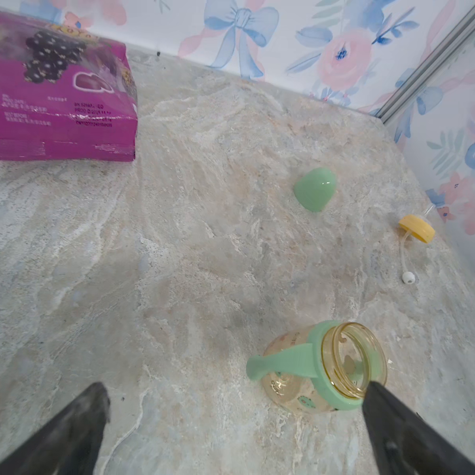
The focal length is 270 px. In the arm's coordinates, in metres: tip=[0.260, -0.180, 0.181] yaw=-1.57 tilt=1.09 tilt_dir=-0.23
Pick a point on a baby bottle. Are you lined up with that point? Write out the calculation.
Baby bottle: pixel (318, 367)
Spot straight below the gripper: (156, 411)
Error right in the picture ≈ 0.099 m
Error up in the picture ≈ 0.025 m
Picture right, in the arm's axes = (cos(yaw), sin(yaw)) = (cos(-1.57), sin(-1.57)) = (0.001, -1.000)
Picture up, in the arm's axes = (-sin(yaw), cos(yaw)) = (1.000, 0.001)
Move = error right × picture right + error up × picture up = 0.099 × (0.001, -1.000) + 0.025 × (1.000, 0.001) = (0.025, -0.099) m
Goal = tip + move = (0.260, -0.180) + (0.025, -0.099) = (0.285, -0.279) m
Length of the move = √(0.025² + (-0.099)²) = 0.102 m
Lined up (within 0.02 m)? 0.102 ≥ 0.02, so no
